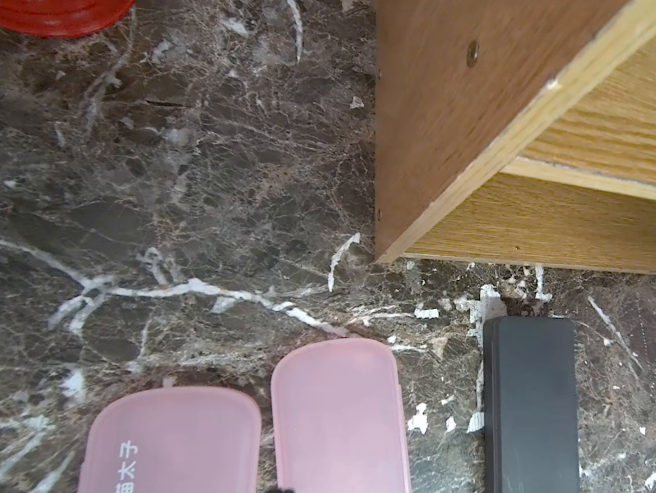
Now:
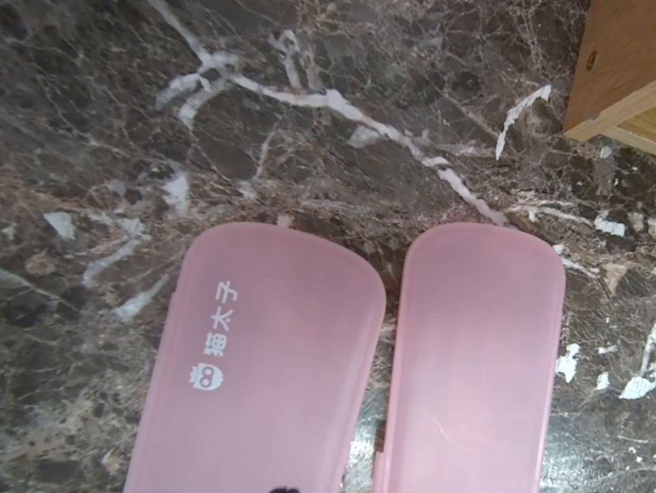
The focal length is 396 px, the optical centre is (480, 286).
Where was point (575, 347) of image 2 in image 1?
[422, 405]
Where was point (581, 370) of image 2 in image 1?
[432, 420]
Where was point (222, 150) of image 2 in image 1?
[109, 344]
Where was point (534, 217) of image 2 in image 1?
[368, 323]
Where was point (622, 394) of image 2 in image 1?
[468, 429]
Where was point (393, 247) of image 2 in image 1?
[262, 375]
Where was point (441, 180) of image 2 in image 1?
[291, 317]
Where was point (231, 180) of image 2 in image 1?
[119, 363]
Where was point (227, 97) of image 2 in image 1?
[108, 305]
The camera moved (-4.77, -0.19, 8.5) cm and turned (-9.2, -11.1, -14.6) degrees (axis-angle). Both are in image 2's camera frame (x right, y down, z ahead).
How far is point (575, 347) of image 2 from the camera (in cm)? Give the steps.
Match in image 1: (422, 405)
Lens distortion: small, but non-square pixels can throw off triangulation
Estimated depth ~ 20.5 cm
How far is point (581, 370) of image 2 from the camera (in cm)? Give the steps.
Match in image 1: (432, 420)
Lens distortion: small, but non-square pixels can throw off triangulation
Estimated depth ~ 20.8 cm
